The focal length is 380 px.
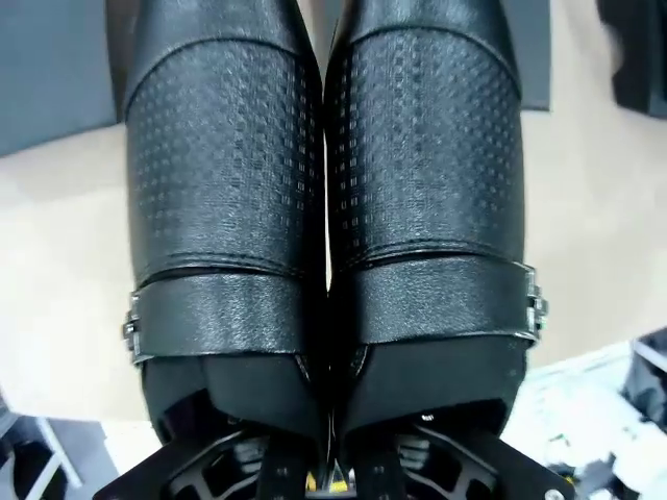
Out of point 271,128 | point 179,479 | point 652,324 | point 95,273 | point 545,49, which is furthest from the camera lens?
point 652,324

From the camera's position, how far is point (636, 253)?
42.3 cm

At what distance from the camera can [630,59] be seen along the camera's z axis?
12.60 inches

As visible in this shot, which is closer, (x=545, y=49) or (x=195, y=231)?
(x=195, y=231)

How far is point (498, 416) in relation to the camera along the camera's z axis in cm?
9.7

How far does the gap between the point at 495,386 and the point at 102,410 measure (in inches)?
18.29

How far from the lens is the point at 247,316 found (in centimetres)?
9.0

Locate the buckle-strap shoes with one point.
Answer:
(318, 208)

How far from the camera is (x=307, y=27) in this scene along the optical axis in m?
0.32

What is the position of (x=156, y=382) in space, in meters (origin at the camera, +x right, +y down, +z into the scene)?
(-0.050, 0.036, 0.096)

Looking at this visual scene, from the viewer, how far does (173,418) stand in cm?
9.4

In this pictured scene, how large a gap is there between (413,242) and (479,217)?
2.1 cm

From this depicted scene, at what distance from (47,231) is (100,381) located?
185mm

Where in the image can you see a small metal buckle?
(534, 305)

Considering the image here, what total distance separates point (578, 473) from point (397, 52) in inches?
39.13

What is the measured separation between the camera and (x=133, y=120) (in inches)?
4.07

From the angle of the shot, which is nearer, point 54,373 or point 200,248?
point 200,248

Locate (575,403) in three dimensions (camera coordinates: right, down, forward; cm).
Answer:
(46.9, 28.5, 58.6)

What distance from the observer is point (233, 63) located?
0.10m
